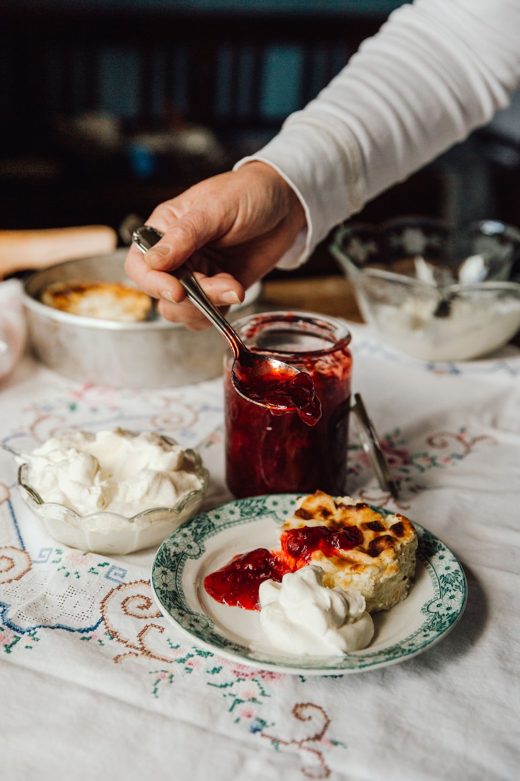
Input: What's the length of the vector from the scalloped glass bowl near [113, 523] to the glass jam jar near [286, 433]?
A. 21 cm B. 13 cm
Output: B
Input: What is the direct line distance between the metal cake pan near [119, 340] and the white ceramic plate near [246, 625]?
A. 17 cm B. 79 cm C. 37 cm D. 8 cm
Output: C
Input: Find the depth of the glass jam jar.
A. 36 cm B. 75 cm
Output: B
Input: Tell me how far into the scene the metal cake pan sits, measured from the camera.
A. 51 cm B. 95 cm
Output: B
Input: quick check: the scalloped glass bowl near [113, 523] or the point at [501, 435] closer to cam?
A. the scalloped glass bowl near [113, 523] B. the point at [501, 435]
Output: A
